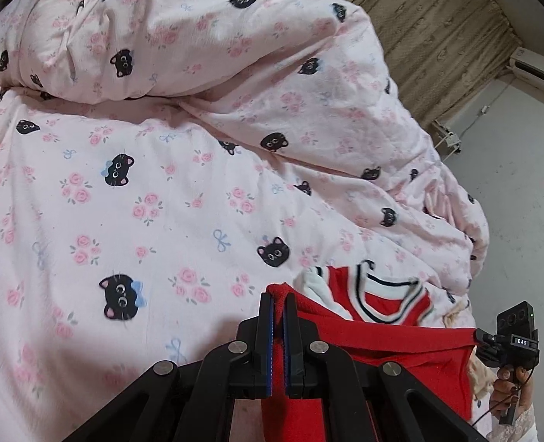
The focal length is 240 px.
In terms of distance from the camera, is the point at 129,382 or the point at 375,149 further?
the point at 375,149

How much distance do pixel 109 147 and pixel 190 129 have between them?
0.093m

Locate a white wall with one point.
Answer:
[525, 194]

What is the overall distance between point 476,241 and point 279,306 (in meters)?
0.600

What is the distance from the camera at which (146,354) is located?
11.2 cm

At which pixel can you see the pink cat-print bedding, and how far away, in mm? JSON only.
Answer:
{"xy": [156, 194], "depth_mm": 189}

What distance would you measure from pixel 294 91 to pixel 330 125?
61 millimetres

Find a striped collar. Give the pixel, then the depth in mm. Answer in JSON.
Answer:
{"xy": [389, 292], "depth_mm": 265}

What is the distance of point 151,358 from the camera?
0.112 meters

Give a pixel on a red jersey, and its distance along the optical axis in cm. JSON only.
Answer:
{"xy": [397, 342], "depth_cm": 14.2}

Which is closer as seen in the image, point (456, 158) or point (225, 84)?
point (225, 84)

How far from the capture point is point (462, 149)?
55.87 inches

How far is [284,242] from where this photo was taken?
0.734ft

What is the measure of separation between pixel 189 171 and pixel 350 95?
209mm

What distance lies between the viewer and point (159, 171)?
0.655 feet

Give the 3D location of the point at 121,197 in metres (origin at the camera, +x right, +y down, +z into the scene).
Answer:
(-0.126, -0.022, 0.172)

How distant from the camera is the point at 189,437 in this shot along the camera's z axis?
0.119ft

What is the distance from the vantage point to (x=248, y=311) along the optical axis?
169 mm

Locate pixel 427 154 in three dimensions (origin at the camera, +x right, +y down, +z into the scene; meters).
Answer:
(0.302, -0.136, 0.384)

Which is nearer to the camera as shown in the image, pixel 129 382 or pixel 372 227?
pixel 129 382

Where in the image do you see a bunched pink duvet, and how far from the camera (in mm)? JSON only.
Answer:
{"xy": [234, 55], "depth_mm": 205}

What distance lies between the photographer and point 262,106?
0.845 ft
